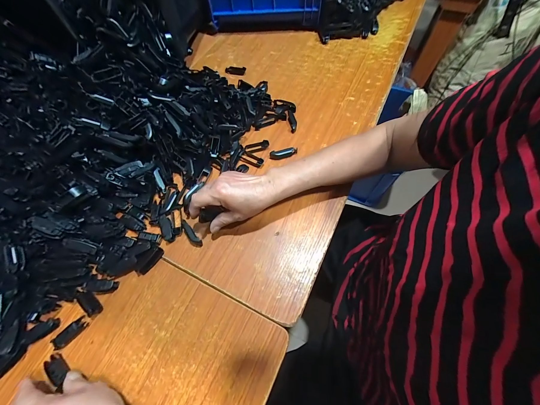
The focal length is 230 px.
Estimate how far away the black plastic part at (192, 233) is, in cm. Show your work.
Endpoints: (181, 221), (201, 246)
True size ≈ 5.6 cm
Size in the image = √((201 − 181)² + (246 − 221)²) = 32 px
Distance = focal length × true size / size in the image = 230 × 5.6 / 32 = 40.2 cm
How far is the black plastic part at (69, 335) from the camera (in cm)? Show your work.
Endpoints: (54, 348), (86, 320)
True size ≈ 6.3 cm
Size in the image = √((86 − 54)² + (348 − 320)²) = 43 px
Distance = focal length × true size / size in the image = 230 × 6.3 / 43 = 33.7 cm
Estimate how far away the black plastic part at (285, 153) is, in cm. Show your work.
Endpoints: (269, 156), (297, 151)
True size ≈ 5.8 cm
Size in the image = √((297 − 269)² + (156 − 151)²) = 28 px
Distance = focal length × true size / size in the image = 230 × 5.8 / 28 = 47.6 cm
